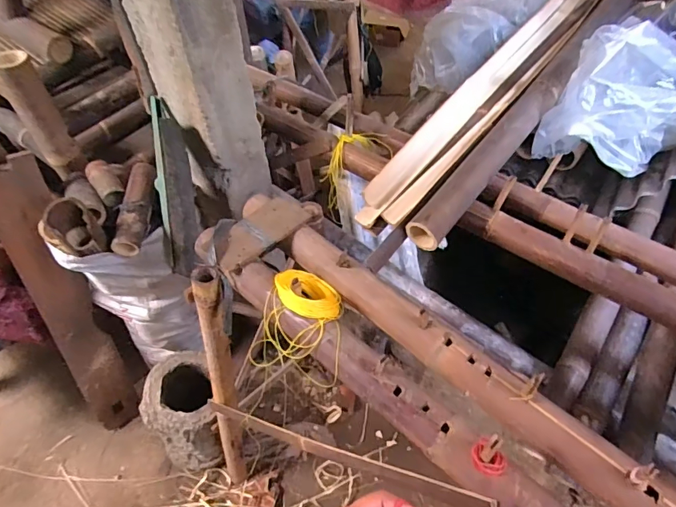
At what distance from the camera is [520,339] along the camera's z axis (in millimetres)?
2048

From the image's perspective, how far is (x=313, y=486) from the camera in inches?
54.39

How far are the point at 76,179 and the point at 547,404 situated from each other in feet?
3.701

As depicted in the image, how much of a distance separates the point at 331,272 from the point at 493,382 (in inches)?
12.34

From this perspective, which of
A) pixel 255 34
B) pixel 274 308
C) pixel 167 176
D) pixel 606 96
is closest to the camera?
pixel 274 308

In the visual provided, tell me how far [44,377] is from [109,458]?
1.193 ft

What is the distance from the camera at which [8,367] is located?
161.1 centimetres

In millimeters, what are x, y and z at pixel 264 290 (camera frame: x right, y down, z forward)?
(-124, 62, 766)

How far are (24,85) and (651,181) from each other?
1523 mm

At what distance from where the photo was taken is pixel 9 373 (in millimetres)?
1604

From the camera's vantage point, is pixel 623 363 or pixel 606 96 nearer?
pixel 606 96

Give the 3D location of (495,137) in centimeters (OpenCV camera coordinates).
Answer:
(31.6, -23.4, 91.7)

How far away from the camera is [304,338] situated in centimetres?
71.0

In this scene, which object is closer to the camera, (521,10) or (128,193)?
(128,193)

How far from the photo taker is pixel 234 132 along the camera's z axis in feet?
3.278

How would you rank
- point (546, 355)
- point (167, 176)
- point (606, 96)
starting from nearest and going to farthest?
point (606, 96) < point (167, 176) < point (546, 355)

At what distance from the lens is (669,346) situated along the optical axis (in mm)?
1070

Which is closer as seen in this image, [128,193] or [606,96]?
[606,96]

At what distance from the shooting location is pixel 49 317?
1.232 m

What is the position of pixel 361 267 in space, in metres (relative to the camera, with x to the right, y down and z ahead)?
(0.041, 0.024, 0.788)

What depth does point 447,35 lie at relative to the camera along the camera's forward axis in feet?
4.218

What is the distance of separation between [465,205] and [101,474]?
145.2cm

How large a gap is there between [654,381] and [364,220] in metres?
0.805
